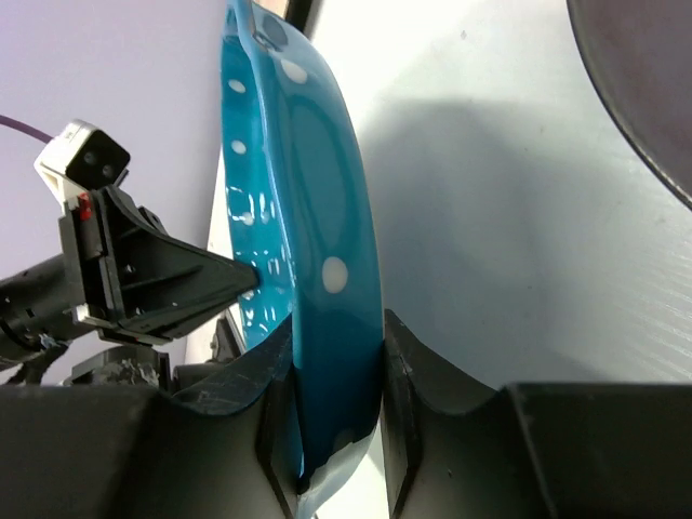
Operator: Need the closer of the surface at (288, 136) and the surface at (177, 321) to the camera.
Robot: surface at (288, 136)
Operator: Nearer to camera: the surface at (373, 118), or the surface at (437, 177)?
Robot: surface at (437, 177)
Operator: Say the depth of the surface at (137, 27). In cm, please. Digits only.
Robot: 52.8
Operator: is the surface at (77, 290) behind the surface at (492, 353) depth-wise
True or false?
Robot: True
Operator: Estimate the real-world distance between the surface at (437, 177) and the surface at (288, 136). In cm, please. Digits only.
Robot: 11.5
